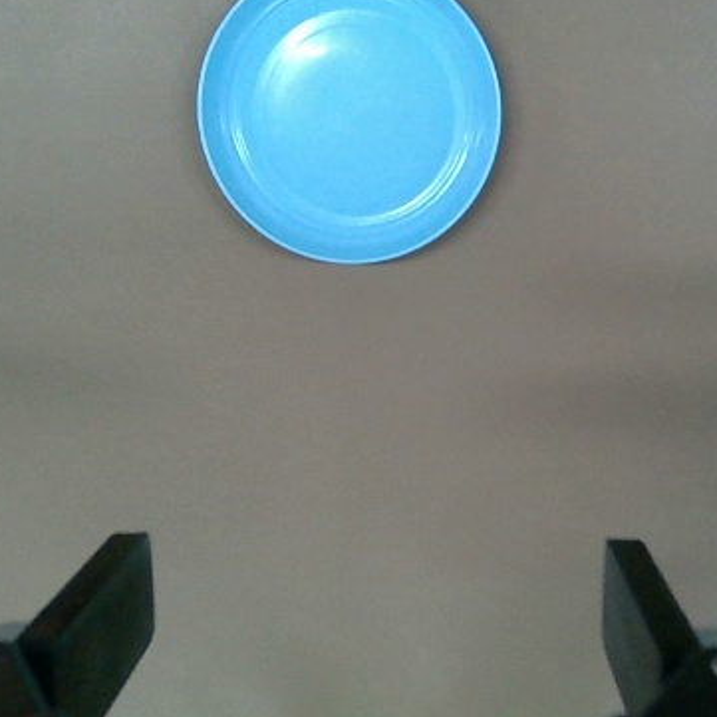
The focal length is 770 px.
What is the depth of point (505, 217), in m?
0.54
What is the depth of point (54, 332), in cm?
56.0
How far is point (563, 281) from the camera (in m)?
0.55
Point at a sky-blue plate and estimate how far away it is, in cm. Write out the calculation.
Pixel: (352, 108)
Edges: (197, 109), (501, 109)
Apparent size = 501 - 197 = 304 px
Physical size ≈ 20.1 cm
Distance from the camera = focal length · physical size / apparent size = 770 · 20.1 / 304 = 50.9 cm
